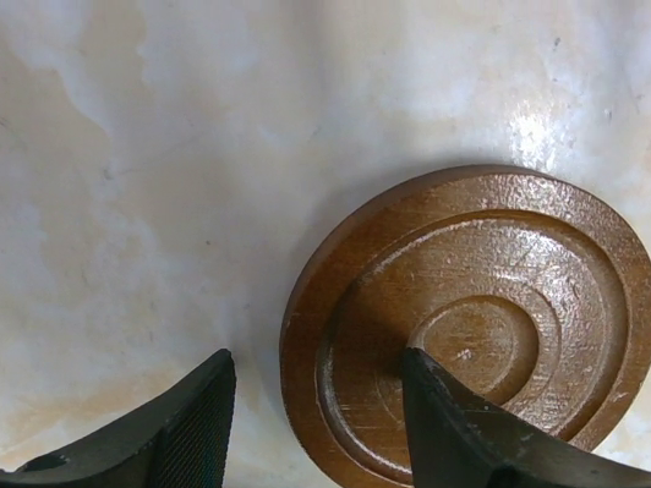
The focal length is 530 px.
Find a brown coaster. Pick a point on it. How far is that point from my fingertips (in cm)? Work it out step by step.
Where the fingertips would meet: pixel (317, 362), depth ≈ 14.9 cm
Brown coaster: pixel (482, 268), depth ≈ 14.1 cm
Ahead = object depth - fingertip depth = 14.1 - 14.9 = -0.8 cm
Right of the fingertips ≈ 4.4 cm
Down from the fingertips ≈ -2.6 cm
Straight-line distance = √(ahead² + right² + down²) = √((-0.8)² + 4.4² + (-2.6)²) = 5.2 cm
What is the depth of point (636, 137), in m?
0.140
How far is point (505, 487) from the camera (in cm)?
6.9
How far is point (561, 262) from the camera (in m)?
0.142
